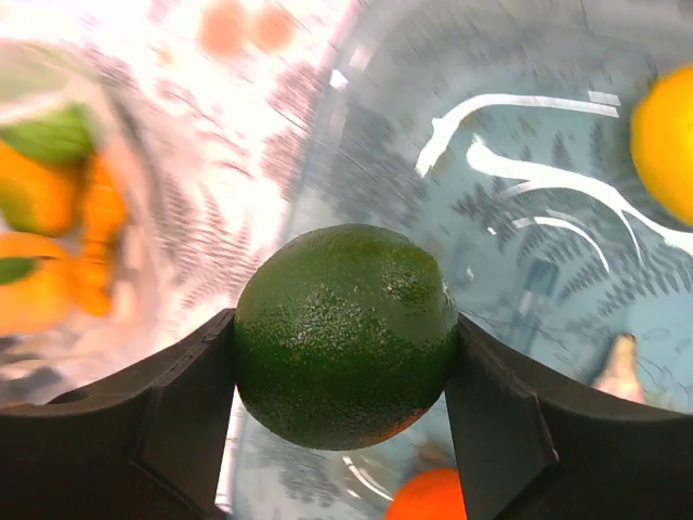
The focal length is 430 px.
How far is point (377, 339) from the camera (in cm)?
9.9
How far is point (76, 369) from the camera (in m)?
0.387
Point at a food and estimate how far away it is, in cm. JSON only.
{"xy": [344, 329], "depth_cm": 9.8}
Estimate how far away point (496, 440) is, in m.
0.089
